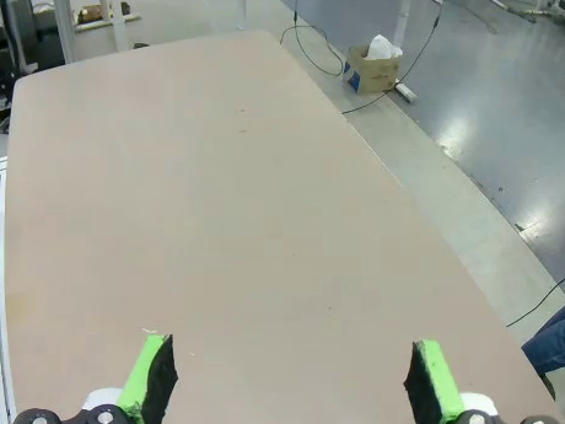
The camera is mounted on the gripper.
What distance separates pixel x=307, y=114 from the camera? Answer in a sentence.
Looking through the camera, pixel x=307, y=114 is about 78.6 cm away.
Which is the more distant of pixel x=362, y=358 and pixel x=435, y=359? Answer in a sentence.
Of pixel x=362, y=358 and pixel x=435, y=359, the one farther from the camera is pixel x=362, y=358.
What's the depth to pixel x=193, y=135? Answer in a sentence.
Pixel x=193, y=135 sits 72.5 cm from the camera.
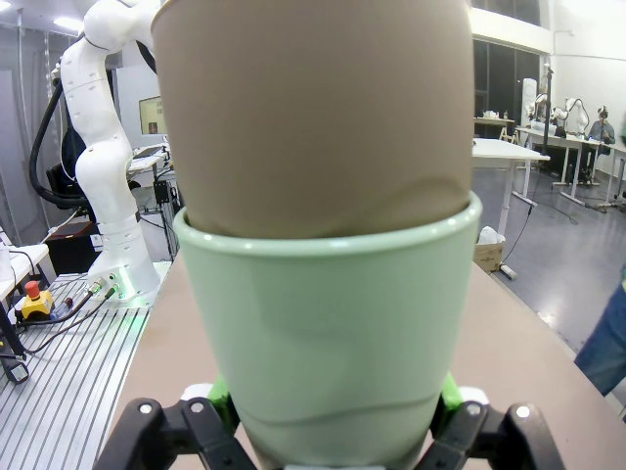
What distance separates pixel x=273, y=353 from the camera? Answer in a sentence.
Looking through the camera, pixel x=273, y=353 is about 7.4 cm away.
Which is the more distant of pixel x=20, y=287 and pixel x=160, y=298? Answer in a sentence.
Of pixel x=20, y=287 and pixel x=160, y=298, the one farther from the camera is pixel x=20, y=287.
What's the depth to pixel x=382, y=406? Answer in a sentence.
Pixel x=382, y=406 sits 8.0 cm from the camera.
